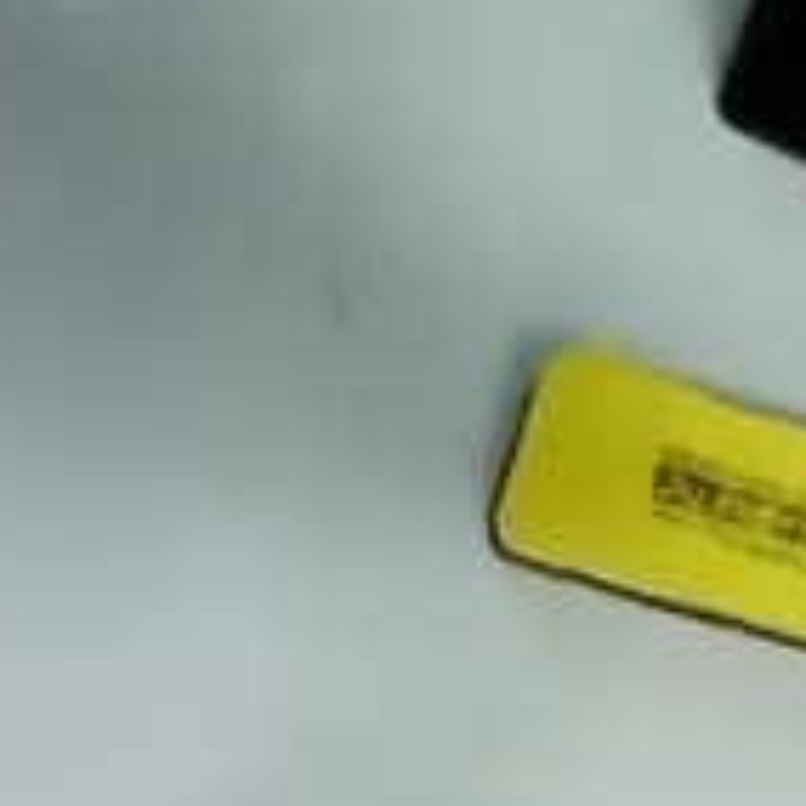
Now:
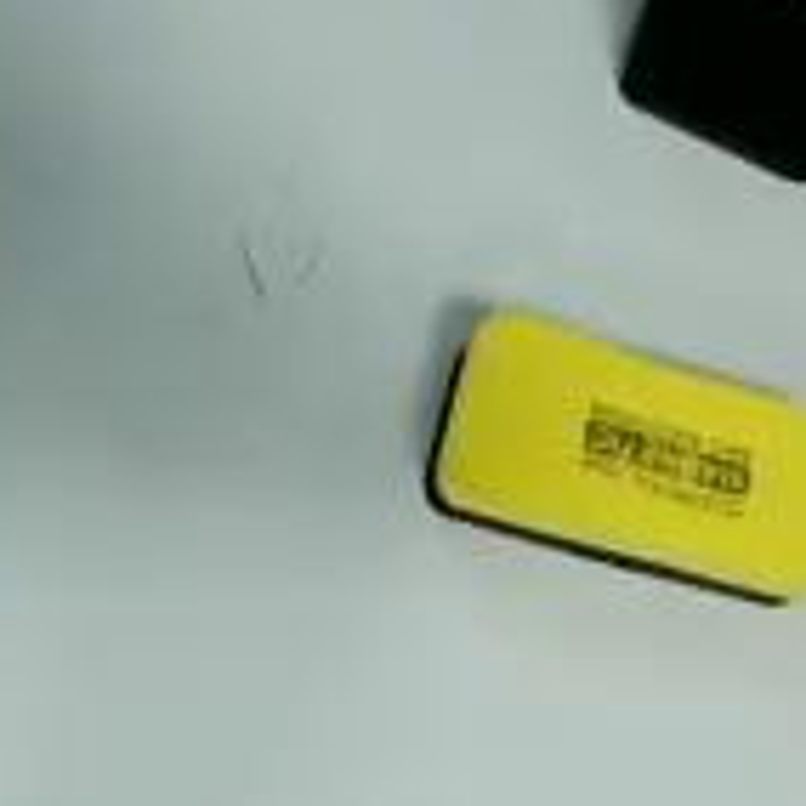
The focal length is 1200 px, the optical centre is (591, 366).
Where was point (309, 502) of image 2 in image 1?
[388, 523]
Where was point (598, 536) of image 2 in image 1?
[669, 587]
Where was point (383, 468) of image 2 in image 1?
[454, 507]
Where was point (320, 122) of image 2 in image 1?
[418, 138]
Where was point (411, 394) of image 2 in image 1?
[482, 432]
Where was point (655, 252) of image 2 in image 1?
[759, 276]
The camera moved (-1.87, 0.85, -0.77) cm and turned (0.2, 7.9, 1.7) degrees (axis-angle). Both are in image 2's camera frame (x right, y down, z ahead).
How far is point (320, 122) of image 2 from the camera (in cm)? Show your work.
In image 1: (418, 138)
Lens distortion: too large to triangulate
Estimated depth ≈ 32.3 cm
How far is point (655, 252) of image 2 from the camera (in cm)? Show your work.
In image 1: (759, 276)
Lens distortion: small
Without the rotation = (759, 276) rotated by (-0.2, -7.9, -1.7) degrees = (590, 279)
Parallax in x = 590 - 655 = -65 px
Pixels from centre = 590 - 591 = -1 px
Depth = (focal length · move right - pixels from centre · move ahead) / parallax = (1200 · (-1.87) - (-1) · (-0.77)) / (-65) = (-2244 - 0.77) / (-65) = -2244.77 / (-65) = 34.5 cm
